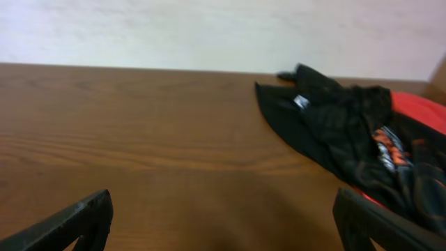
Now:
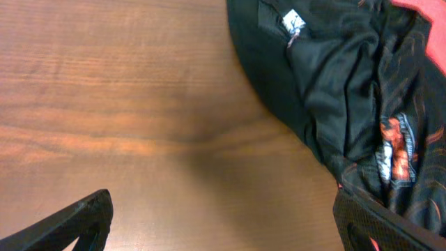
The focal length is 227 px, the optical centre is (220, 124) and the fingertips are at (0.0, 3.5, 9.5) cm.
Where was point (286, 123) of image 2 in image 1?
[308, 154]
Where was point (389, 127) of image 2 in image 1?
[378, 134]
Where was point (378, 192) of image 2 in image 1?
[390, 181]
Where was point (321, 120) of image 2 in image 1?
[333, 144]
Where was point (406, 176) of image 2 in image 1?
[404, 163]
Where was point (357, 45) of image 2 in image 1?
[344, 104]
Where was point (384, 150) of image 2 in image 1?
[380, 149]
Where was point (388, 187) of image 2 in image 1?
[396, 175]
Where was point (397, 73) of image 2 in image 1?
[375, 112]
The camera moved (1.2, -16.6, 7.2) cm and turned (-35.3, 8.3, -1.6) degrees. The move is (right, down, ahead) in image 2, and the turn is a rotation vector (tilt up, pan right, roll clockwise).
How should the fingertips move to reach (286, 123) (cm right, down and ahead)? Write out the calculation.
In image 1: (308, 154)
Lens distortion: small
Corrected for the turn = (308, 154) rotated by (35.3, -8.3, 1.6) degrees = (280, 9)
Disparity in y = 9 - 123 = -114 px
Pixels from centre = 9 - 124 = -115 px
Depth = (focal length × move down - pixels from centre × move ahead) / disparity = (227 × (-16.6) - (-115) × 7.2) / (-114) = (-3768.2 - (-828)) / (-114) = -2940.2 / (-114) = 25.8 cm
Right of the camera = (x - centre x) × depth / focal length = (286 - 220) × 25.8 / 227 = 7.5 cm
Down from the camera = (y - centre y) × depth / focal length = (123 - 124) × 25.8 / 227 = -0.1 cm
Offset = (right, down, depth) - fingertips = (7.5, -0.1, 25.8) - (0.0, 3.5, 9.5) = (7.5, -3.6, 16.3) cm
If I closed now, would that point be between the fingertips? no
